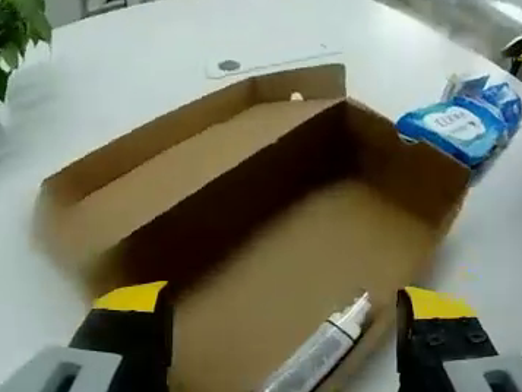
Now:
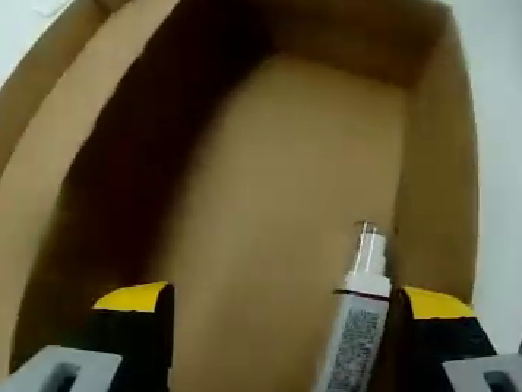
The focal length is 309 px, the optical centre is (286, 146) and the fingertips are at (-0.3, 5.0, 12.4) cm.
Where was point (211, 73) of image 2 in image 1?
[307, 171]
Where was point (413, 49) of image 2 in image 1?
[441, 197]
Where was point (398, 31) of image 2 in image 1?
[433, 181]
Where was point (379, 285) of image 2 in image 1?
[353, 330]
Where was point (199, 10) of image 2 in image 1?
[316, 130]
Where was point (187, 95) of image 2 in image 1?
[288, 178]
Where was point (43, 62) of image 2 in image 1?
[203, 112]
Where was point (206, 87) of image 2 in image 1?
[301, 178]
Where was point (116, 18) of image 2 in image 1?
[261, 108]
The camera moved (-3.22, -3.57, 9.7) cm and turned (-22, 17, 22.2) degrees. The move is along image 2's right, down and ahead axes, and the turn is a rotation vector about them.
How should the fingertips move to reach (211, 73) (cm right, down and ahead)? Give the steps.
Match in image 1: (307, 171)
Lens distortion: too large to triangulate
Depth by eye ~ 20.0 cm
Right of the camera ~ -5.1 cm
Down from the camera ~ -4.9 cm
Offset = (right, down, depth) - fingertips = (-5.1, -4.9, 20.0) - (-0.3, 5.0, 12.4) = (-4.8, -9.9, 7.6) cm
Between the fingers? no
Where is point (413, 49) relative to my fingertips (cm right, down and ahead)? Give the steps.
Match in image 1: (441, 197)
Lens distortion: too large to triangulate
Depth by eye ~ 19.6 cm
Right of the camera ~ 8.9 cm
Down from the camera ~ -6.9 cm
Offset = (right, down, depth) - fingertips = (8.9, -6.9, 19.6) - (-0.3, 5.0, 12.4) = (9.2, -11.9, 7.2) cm
Between the fingers? no
